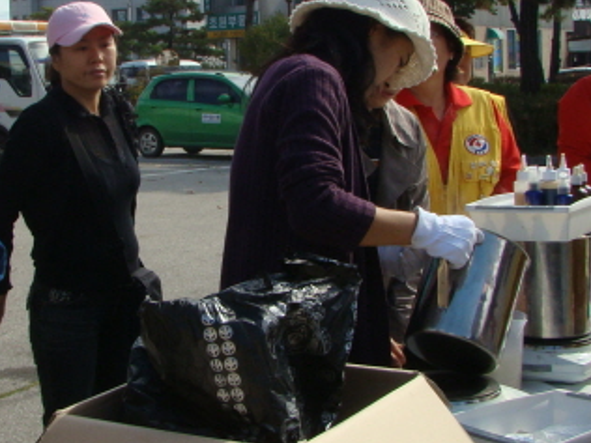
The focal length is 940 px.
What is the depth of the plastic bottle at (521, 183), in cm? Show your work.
Edges: (523, 155), (519, 205)
True span ≈ 13.0 cm
Span in pixels = √((523 − 519)² + (205 − 155)²) = 50 px
Depth = focal length × true span / span in pixels = 940 × 13.0 / 50 = 244.4 cm
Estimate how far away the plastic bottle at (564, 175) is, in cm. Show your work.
Edges: (562, 152), (563, 205)
True span ≈ 13.5 cm
Span in pixels = √((563 − 562)² + (205 − 152)²) = 53 px
Depth = focal length × true span / span in pixels = 940 × 13.5 / 53 = 239.4 cm
